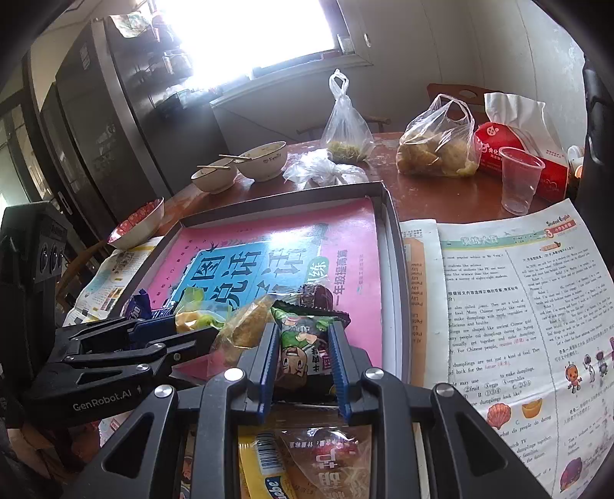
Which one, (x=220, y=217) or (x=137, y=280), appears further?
(x=220, y=217)

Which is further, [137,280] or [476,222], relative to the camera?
[137,280]

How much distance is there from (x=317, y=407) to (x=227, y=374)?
50mm

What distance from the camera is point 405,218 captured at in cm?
25.1

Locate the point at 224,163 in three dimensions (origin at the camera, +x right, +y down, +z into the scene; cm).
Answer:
(-18.9, -24.8, 49.3)

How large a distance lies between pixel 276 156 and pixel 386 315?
37.1 centimetres

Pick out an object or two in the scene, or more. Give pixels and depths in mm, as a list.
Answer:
- green cartoon snack packet [302,345]: 113 mm

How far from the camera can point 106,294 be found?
32.1cm

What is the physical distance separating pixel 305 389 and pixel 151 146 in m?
1.053

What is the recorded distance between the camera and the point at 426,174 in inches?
12.15

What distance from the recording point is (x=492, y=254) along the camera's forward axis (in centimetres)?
17.6

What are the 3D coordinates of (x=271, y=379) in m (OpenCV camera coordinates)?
(-0.013, 0.043, 0.084)

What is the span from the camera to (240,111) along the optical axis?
1083mm

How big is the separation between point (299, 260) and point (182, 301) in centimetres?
11.6

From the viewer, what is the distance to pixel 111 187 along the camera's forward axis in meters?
0.809

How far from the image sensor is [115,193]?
2.725 ft

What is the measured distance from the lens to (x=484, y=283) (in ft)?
0.525

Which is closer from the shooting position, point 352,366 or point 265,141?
point 352,366
